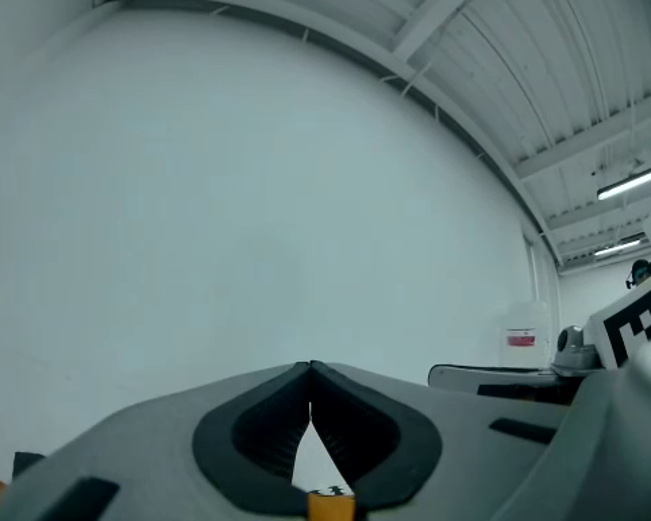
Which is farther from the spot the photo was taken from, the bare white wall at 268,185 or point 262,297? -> The bare white wall at 268,185
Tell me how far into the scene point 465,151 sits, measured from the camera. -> About 143.8 cm
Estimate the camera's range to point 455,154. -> About 129.1 cm
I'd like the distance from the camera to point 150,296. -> About 34.4 cm
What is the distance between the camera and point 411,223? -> About 80.2 cm
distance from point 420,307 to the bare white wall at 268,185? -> About 66.8 cm
